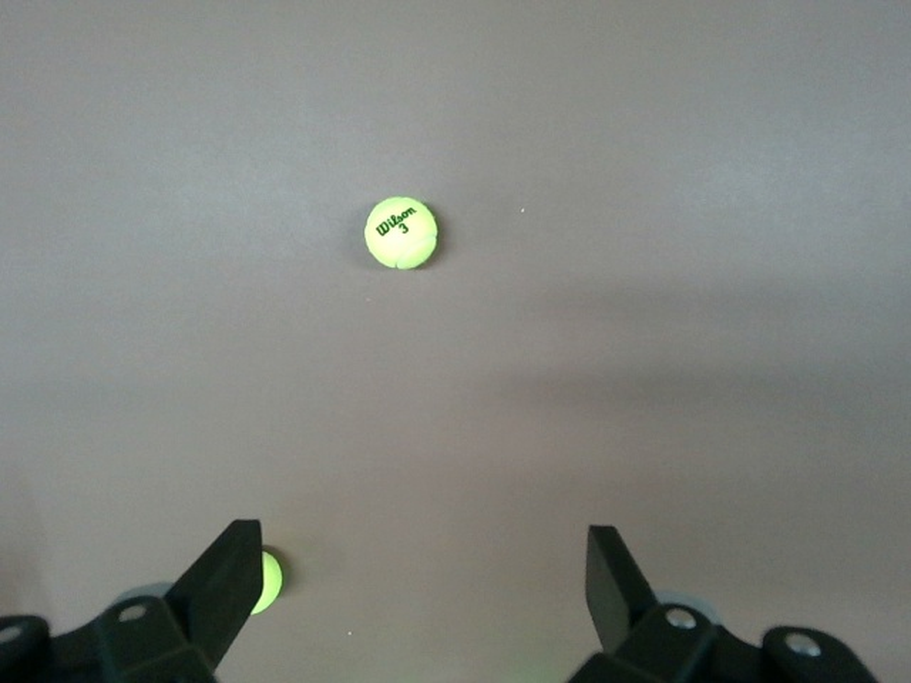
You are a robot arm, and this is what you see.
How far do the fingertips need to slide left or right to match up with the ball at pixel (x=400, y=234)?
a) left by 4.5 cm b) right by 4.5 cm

a

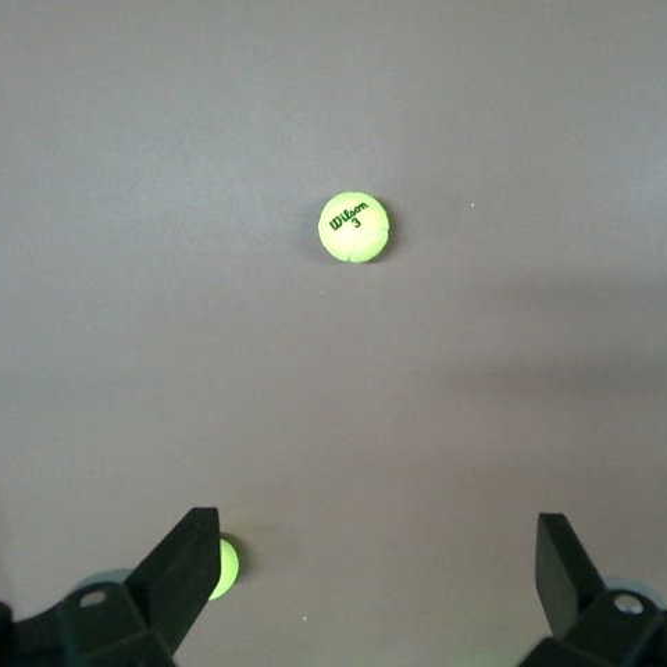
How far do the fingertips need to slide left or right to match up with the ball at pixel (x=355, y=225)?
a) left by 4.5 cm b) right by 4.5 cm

a

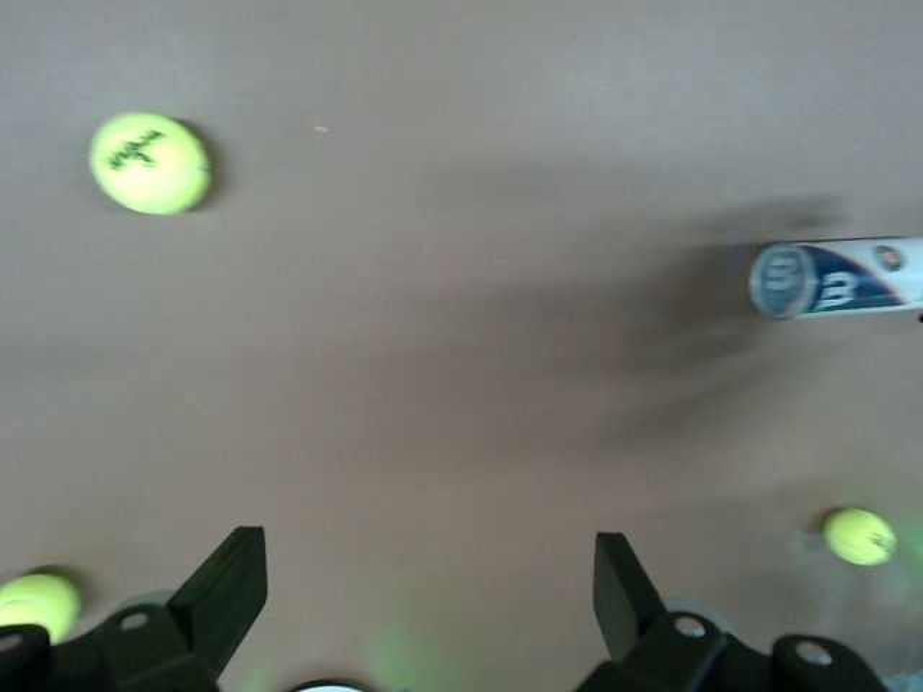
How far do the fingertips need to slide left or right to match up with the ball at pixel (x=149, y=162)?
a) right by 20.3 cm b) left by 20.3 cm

b

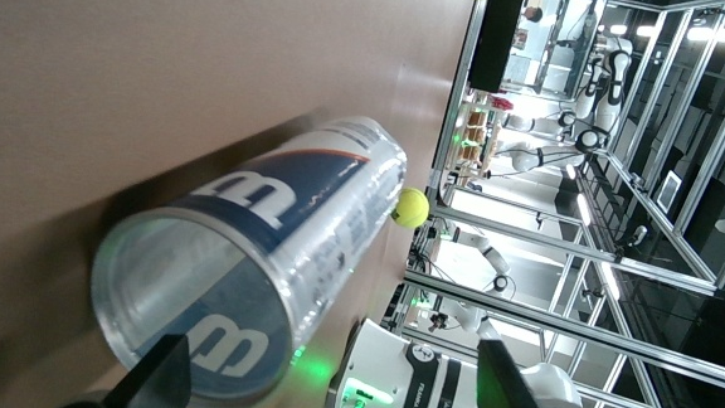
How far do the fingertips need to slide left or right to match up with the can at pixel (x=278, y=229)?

Left by 1.9 cm

